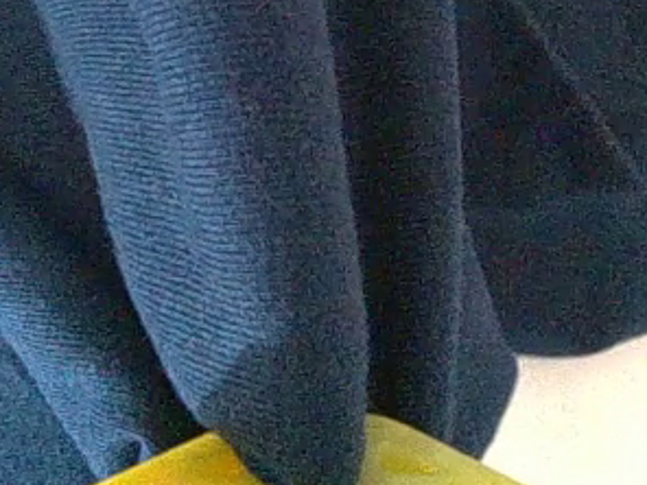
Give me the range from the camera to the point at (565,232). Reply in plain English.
Along the camera's viewing axis, the point at (565,232) is 0.196 metres out.

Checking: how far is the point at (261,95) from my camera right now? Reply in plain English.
The distance from the camera to the point at (261,95) is 0.073 metres.

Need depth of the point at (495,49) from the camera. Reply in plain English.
The point at (495,49) has a depth from the camera of 0.193 metres.

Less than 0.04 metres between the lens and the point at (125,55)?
No.

